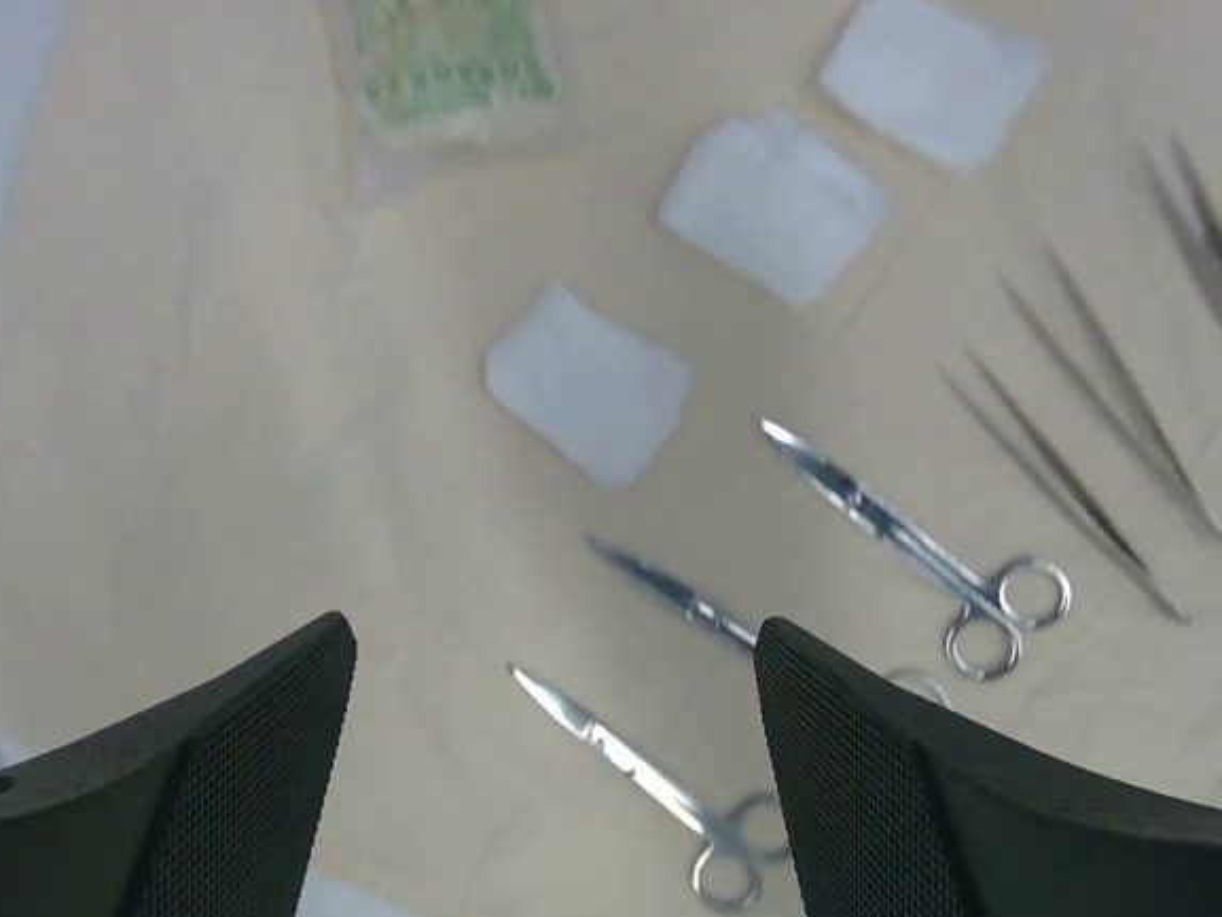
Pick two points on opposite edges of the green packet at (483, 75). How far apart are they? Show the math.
Actual size ≈ 8.3 cm
Opposite edges: (348, 75), (558, 75)
Size in the image = 558 − 348 = 210 px
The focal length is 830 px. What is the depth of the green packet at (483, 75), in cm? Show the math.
Distance from the camera = focal length × actual size ÷ size in the image = 830 × 8.3 ÷ 210 = 32.8 cm
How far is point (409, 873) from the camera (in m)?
0.342
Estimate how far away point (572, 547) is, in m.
0.332
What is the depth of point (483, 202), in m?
0.325
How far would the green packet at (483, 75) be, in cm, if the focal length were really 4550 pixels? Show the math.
Distance from the camera = focal length × actual size ÷ size in the image = 4550 × 8.3 ÷ 210 = 179.8 cm
